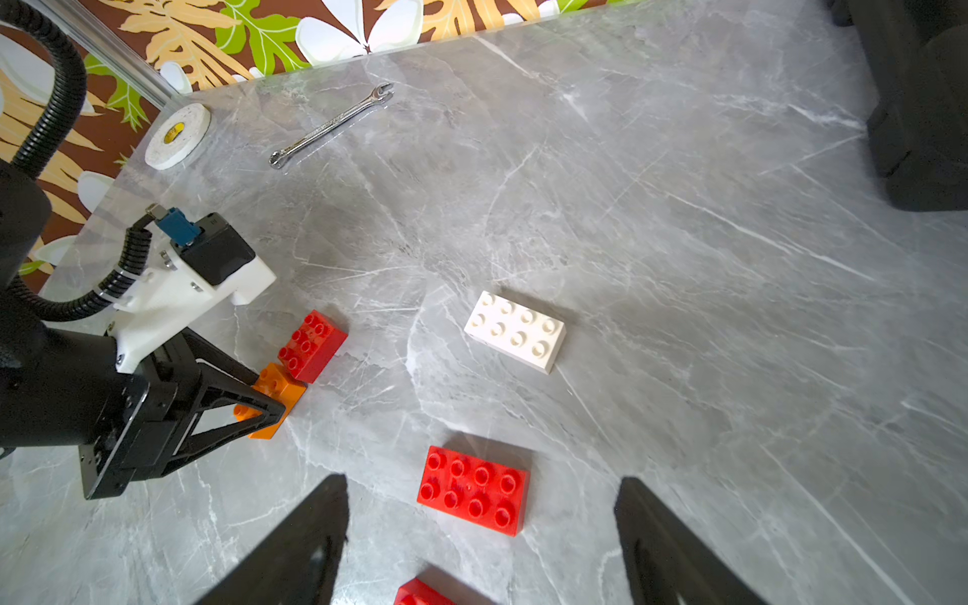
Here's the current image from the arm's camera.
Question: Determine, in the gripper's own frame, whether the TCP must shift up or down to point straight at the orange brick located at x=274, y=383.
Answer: down

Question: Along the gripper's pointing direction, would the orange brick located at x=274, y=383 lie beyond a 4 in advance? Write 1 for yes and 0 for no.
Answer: 1

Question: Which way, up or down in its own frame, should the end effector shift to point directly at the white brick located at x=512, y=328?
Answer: down

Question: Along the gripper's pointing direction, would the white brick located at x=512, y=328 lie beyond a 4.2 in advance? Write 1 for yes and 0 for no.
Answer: 1

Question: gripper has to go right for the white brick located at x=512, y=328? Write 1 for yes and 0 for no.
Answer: 1

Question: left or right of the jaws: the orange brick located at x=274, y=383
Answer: left

